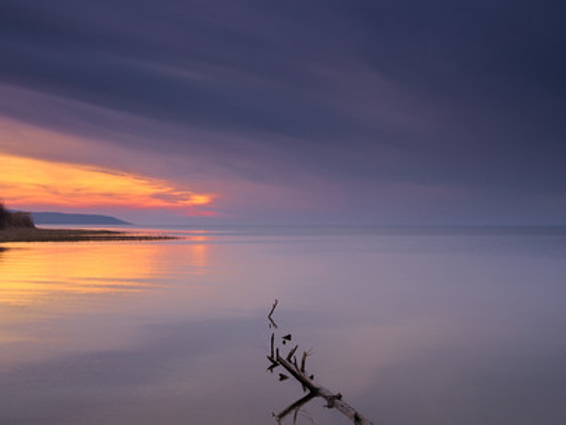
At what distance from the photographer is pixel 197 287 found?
19.1 meters

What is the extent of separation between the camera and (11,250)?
36769 millimetres

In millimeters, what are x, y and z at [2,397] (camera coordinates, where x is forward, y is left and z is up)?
(6171, 3421, -2255)

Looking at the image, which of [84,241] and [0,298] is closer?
[0,298]

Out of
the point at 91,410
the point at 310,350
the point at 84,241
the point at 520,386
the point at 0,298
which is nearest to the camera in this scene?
the point at 91,410

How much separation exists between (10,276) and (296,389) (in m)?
17.4

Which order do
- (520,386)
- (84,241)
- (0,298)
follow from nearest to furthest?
1. (520,386)
2. (0,298)
3. (84,241)

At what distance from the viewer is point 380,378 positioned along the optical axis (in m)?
8.00

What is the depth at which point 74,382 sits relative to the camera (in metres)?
7.00

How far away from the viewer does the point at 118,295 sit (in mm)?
16104

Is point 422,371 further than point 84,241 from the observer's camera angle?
No

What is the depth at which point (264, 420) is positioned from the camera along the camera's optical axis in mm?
5910

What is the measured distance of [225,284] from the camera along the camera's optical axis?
66.8 feet

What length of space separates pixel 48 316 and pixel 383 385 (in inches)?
320

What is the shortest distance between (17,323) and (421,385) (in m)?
8.33

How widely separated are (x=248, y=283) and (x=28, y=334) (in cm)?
1174

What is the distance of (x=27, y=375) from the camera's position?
284 inches

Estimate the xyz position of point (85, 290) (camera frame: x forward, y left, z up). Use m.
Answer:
(17.22, 6.49, -2.56)

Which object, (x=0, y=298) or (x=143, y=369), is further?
(x=0, y=298)

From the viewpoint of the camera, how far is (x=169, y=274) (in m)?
23.7

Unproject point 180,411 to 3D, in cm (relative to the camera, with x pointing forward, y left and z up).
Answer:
(603, 118, -230)

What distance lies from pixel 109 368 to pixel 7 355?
186cm

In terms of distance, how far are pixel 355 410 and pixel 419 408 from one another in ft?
3.49
